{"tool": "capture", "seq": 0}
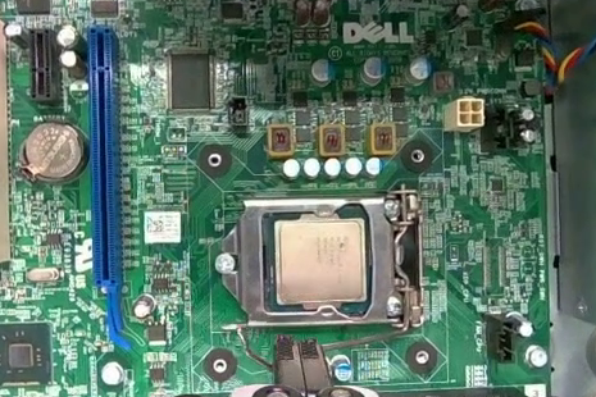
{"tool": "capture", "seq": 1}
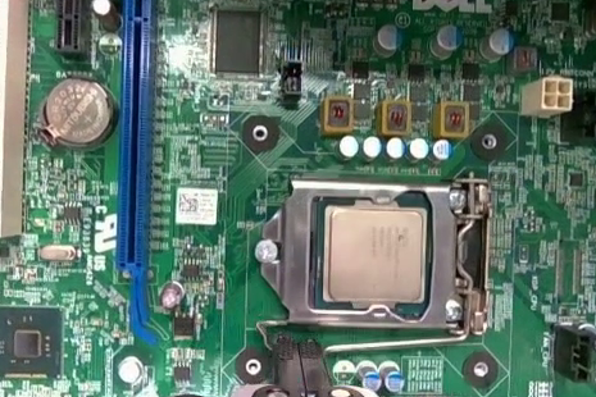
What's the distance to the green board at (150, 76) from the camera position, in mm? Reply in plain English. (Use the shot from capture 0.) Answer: 186 mm from the camera.
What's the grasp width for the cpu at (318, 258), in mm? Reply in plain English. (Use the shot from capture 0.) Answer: 32 mm wide.
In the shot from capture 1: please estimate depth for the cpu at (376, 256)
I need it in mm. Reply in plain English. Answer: 160 mm, roughly.
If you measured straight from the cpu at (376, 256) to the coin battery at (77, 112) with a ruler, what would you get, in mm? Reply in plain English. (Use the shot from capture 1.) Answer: Just about 103 mm.
